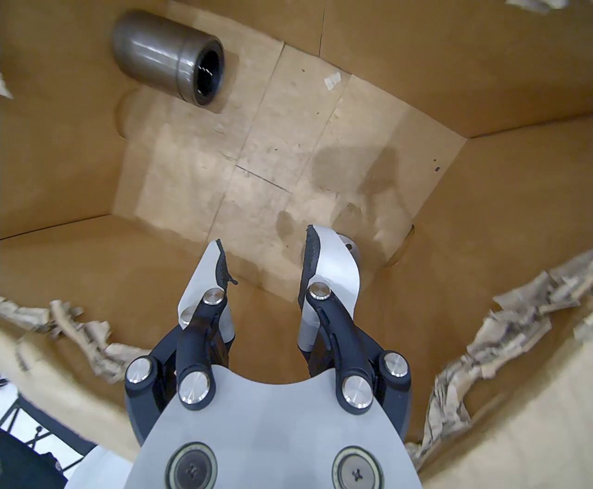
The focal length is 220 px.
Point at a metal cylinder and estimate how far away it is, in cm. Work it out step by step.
Position in the image: (179, 60)
Opposite edges: (112, 35), (222, 77)
Span in pixels = sqrt((222 - 112)^2 + (77 - 35)^2) = 118 px
Real span: about 8.6 cm
Distance from the camera = focal length * real span / span in pixels = 220 * 8.6 / 118 = 16.0 cm
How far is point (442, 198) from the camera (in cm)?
18.8
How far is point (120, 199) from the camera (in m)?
0.24
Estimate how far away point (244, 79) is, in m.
0.20
